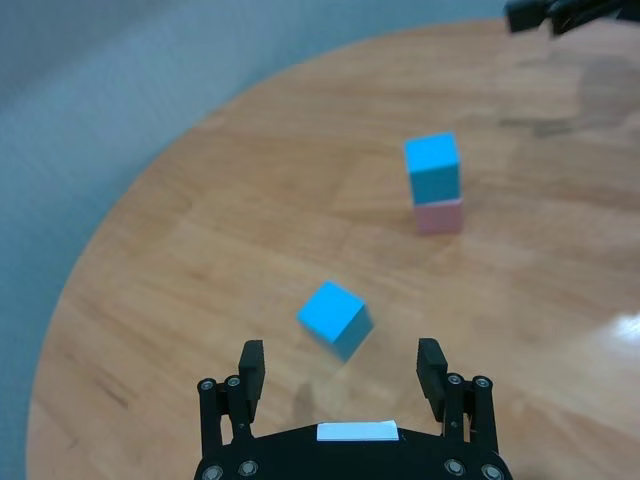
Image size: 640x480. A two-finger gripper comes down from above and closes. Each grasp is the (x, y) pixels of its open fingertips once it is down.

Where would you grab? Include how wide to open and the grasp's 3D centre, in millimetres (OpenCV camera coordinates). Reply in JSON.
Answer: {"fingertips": [[394, 196], [474, 182]], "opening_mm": 52, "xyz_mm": [78, -36, 260]}

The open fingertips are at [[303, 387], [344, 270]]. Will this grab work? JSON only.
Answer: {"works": true}

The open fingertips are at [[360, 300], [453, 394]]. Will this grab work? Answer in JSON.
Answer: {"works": false, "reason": "finger_hits_object"}

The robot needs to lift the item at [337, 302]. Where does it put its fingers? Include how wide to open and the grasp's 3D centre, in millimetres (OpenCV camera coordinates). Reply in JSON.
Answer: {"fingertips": [[292, 328], [389, 314]], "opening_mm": 62, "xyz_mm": [15, 49, 246]}

